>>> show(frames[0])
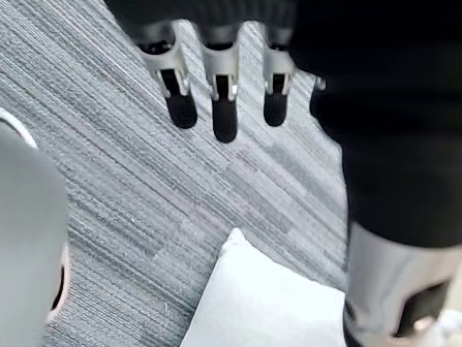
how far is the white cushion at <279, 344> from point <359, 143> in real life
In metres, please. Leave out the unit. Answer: 0.428
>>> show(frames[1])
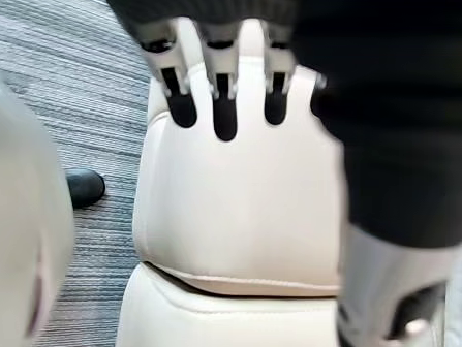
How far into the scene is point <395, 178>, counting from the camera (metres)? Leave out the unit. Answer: 0.058
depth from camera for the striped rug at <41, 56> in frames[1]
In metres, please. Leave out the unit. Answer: 0.561
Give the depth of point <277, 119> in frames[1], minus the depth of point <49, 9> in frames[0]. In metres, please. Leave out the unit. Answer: -0.388
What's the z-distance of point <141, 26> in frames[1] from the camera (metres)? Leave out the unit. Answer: 0.092
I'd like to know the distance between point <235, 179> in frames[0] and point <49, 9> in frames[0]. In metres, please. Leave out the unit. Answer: 0.428
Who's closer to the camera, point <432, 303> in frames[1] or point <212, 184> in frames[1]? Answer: point <432, 303> in frames[1]
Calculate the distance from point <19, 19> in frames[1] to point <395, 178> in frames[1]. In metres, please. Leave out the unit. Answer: 0.680
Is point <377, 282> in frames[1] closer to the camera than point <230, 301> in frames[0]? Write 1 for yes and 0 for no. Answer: 1
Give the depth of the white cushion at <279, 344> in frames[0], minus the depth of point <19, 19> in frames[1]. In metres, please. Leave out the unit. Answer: -0.147
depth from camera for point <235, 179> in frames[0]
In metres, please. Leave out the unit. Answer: 0.646
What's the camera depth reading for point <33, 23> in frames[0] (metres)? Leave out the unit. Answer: 0.546
